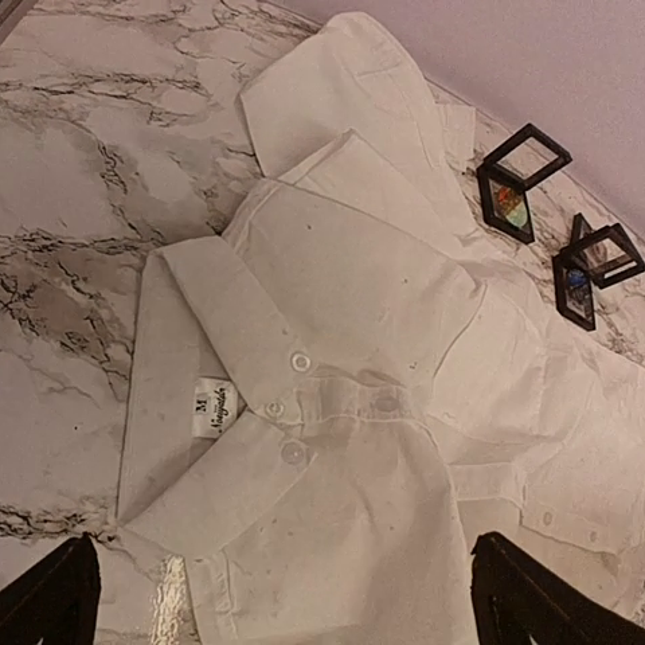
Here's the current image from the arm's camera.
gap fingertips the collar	0.163 metres.
